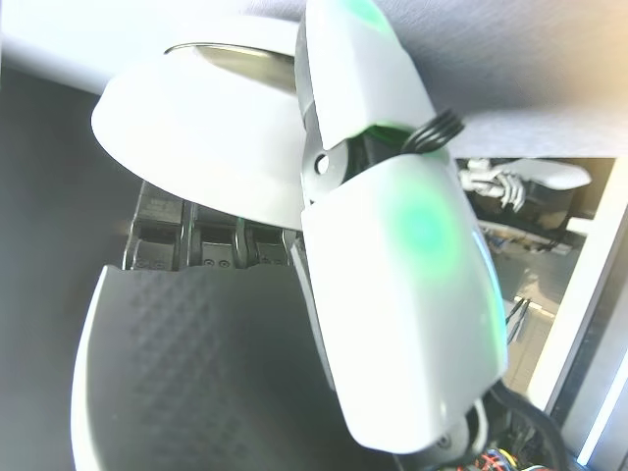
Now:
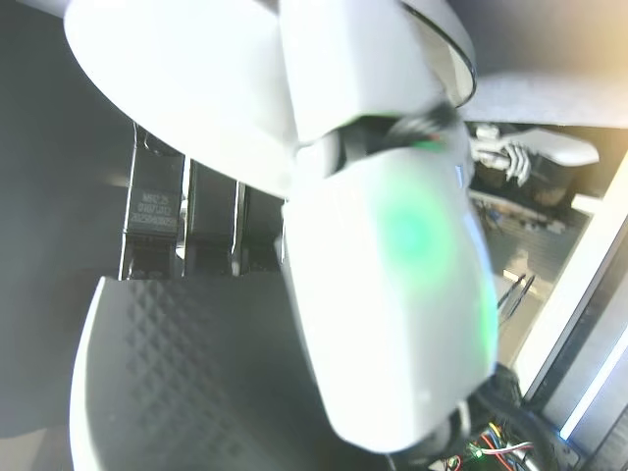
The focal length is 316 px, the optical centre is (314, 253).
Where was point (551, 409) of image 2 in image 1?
[567, 435]
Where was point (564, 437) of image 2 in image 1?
[582, 463]
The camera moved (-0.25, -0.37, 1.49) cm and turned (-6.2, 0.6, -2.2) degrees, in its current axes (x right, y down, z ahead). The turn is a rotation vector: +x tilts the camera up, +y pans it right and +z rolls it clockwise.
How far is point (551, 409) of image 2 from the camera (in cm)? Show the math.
Match in image 1: (567, 435)
Lens distortion: too large to triangulate
Depth ≈ 44.4 cm
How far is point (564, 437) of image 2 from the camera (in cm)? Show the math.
Match in image 1: (582, 463)
Lens distortion: too large to triangulate
Depth ≈ 42.3 cm
